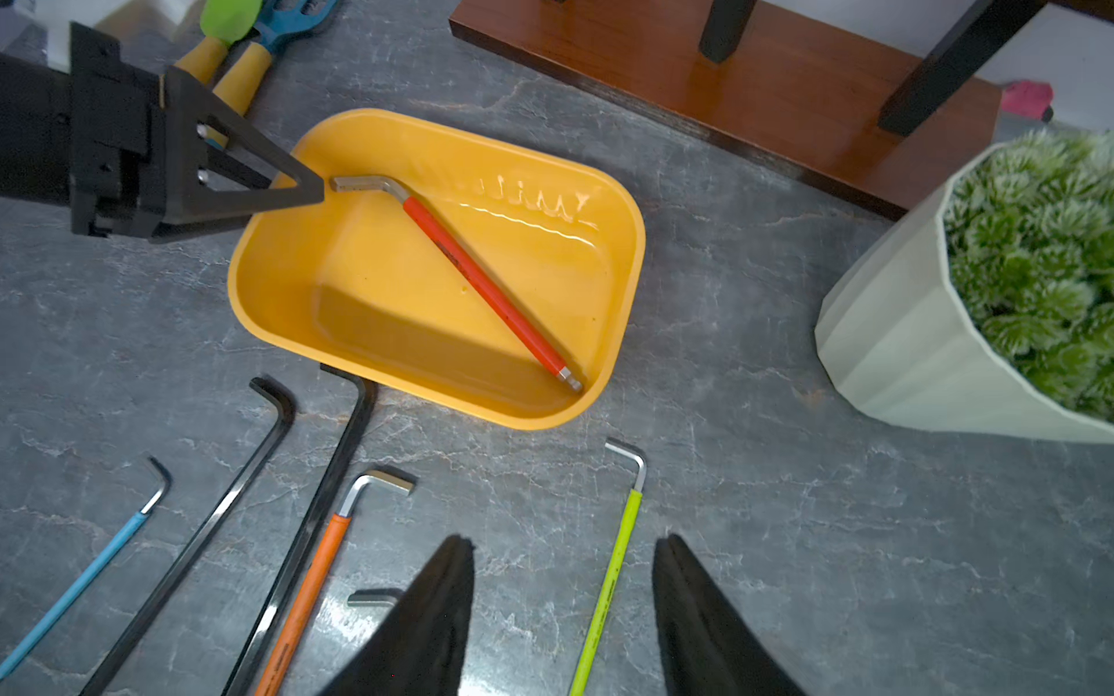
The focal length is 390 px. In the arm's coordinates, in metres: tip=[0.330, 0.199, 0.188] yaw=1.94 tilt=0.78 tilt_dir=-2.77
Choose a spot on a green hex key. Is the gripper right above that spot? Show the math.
Green hex key: at (610, 579)
Going straight down, the gripper lands at: (561, 509)
Error right in the image ≈ 0.031 m
Error up in the image ≈ -0.038 m
Image right, in the arm's axes = (cos(yaw), sin(yaw)) = (cos(1.94), sin(1.94)) = (-0.361, 0.933)
Image up, in the arm's axes = (-sin(yaw), cos(yaw)) = (-0.933, -0.361)
Move = error right × image right + error up × image up = 0.031 × (-0.361, 0.933) + (-0.038) × (-0.933, -0.361) = (0.024, 0.043) m
Target = tip + move = (0.330, 0.199) + (0.024, 0.043) = (0.354, 0.242) m
Distance to move = √(0.024² + 0.043²) = 0.049 m
Lined up (within 0.02 m)? 0.049 ≥ 0.02, so no
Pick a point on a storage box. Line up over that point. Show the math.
Storage box: at (632, 242)
Going straight down, the gripper lands at: (561, 509)
Error right in the image ≈ 0.046 m
Error up in the image ≈ 0.154 m
Image right, in the arm's axes = (cos(yaw), sin(yaw)) = (cos(1.94), sin(1.94)) = (-0.361, 0.933)
Image up, in the arm's axes = (-sin(yaw), cos(yaw)) = (-0.933, -0.361)
Move = error right × image right + error up × image up = 0.046 × (-0.361, 0.933) + 0.154 × (-0.933, -0.361) = (-0.160, -0.013) m
Target = tip + move = (0.330, 0.199) + (-0.160, -0.013) = (0.170, 0.186) m
Distance to move = √((-0.160)² + (-0.013)²) = 0.161 m
Lined up already (within 0.02 m)? 0.161 ≥ 0.02, so no
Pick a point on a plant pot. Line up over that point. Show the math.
Plant pot: at (892, 337)
Going straight down, the gripper lands at: (561, 509)
Error right in the image ≈ 0.178 m
Error up in the image ≈ 0.087 m
Image right, in the arm's axes = (cos(yaw), sin(yaw)) = (cos(1.94), sin(1.94)) = (-0.361, 0.933)
Image up, in the arm's axes = (-sin(yaw), cos(yaw)) = (-0.933, -0.361)
Move = error right × image right + error up × image up = 0.178 × (-0.361, 0.933) + 0.087 × (-0.933, -0.361) = (-0.145, 0.135) m
Target = tip + move = (0.330, 0.199) + (-0.145, 0.135) = (0.185, 0.334) m
Distance to move = √((-0.145)² + 0.135²) = 0.198 m
Lined up already (within 0.02 m)? 0.198 ≥ 0.02, so no
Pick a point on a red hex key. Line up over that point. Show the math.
Red hex key: at (483, 283)
Going straight down, the gripper lands at: (561, 509)
Error right in the image ≈ -0.058 m
Error up in the image ≈ 0.147 m
Image right, in the arm's axes = (cos(yaw), sin(yaw)) = (cos(1.94), sin(1.94)) = (-0.361, 0.933)
Image up, in the arm's axes = (-sin(yaw), cos(yaw)) = (-0.933, -0.361)
Move = error right × image right + error up × image up = -0.058 × (-0.361, 0.933) + 0.147 × (-0.933, -0.361) = (-0.116, -0.107) m
Target = tip + move = (0.330, 0.199) + (-0.116, -0.107) = (0.214, 0.092) m
Distance to move = √((-0.116)² + (-0.107)²) = 0.158 m
Lined up already (within 0.02 m)? 0.158 ≥ 0.02, so no
